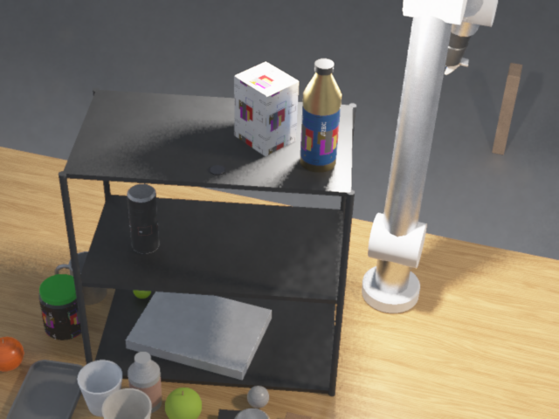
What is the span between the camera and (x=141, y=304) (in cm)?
209.0

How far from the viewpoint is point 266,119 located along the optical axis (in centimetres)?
162.2

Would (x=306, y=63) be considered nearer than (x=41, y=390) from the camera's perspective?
No

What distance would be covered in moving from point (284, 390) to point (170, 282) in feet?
1.115

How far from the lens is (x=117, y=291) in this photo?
2.119 m

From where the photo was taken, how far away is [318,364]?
1.970m

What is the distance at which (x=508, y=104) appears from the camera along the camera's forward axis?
3.519 meters

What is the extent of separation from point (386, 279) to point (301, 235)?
279 mm

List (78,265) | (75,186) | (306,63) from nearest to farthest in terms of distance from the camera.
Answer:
(78,265)
(75,186)
(306,63)

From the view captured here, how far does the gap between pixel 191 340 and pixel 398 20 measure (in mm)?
2827

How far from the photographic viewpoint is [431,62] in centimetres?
180.5

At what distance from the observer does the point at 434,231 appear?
330.4 cm

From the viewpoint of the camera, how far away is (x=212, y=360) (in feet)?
6.357

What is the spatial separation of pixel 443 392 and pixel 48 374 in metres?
0.789

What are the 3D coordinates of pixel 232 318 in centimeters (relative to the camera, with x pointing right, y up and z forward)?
(-9.8, -22.7, 202.9)

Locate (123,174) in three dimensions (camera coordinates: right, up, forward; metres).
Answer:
(-0.261, 0.059, 1.622)

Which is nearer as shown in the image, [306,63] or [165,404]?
[165,404]
